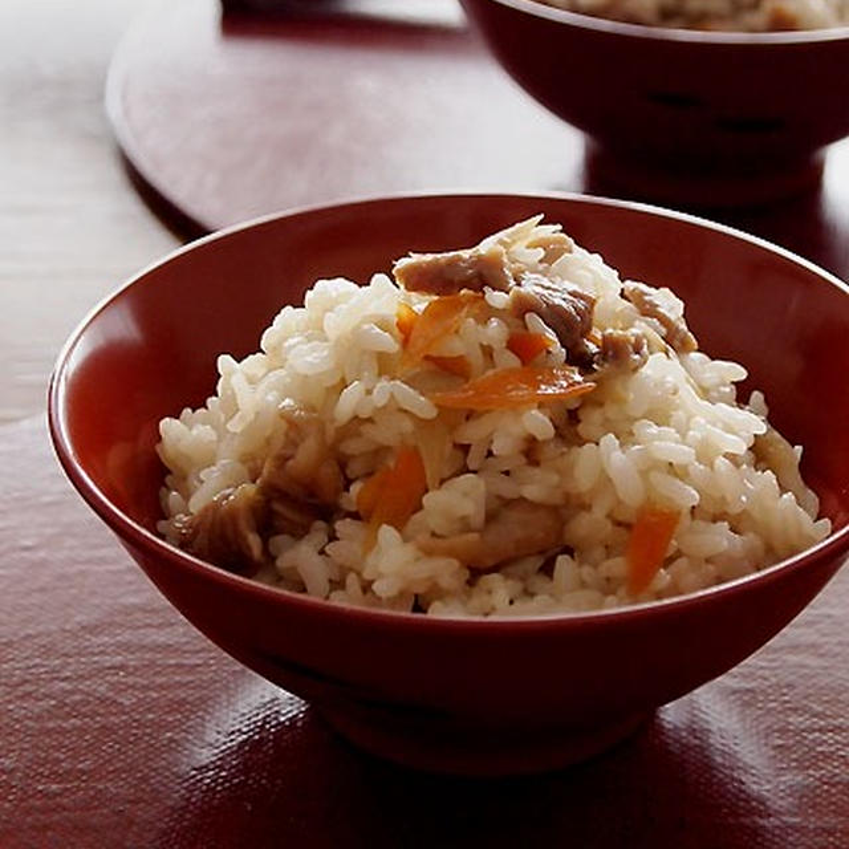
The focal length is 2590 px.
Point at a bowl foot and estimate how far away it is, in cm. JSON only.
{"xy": [472, 743], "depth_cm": 37.1}
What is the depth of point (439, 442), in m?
0.378
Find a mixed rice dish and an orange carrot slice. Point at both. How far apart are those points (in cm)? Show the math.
Mixed rice dish: at (487, 445), depth ≈ 37.7 cm
Orange carrot slice: at (515, 389), depth ≈ 37.7 cm
Difference across the image ≈ 0.9 cm
Depth difference = 37.7 - 37.7 = 0.0 cm
Total distance = sqrt(difference across the image^2 + depth difference^2) = sqrt(0.9^2 + 0.0^2) = 0.9 cm
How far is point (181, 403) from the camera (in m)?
0.427
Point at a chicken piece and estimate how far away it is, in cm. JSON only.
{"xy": [482, 261], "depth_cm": 38.9}
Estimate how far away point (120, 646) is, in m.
0.416
